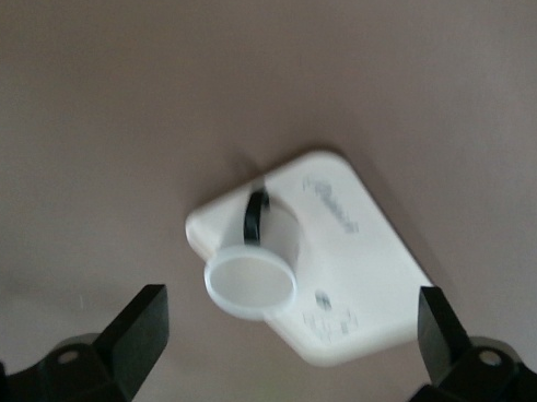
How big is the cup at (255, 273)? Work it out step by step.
Physical size ≈ 12.2 cm
Opposite edges: (230, 313), (293, 216)
Size in the image = √((293 - 230)² + (313 - 216)²) = 116 px
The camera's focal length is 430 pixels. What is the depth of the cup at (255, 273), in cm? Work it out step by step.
Distance from the camera = focal length · physical size / size in the image = 430 · 12.2 / 116 = 45.2 cm
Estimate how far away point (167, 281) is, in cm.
56.0
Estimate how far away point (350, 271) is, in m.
0.53
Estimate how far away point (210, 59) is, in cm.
40.4
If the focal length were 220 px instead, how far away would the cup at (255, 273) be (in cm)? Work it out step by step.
Distance from the camera = focal length · physical size / size in the image = 220 · 12.2 / 116 = 23.1 cm
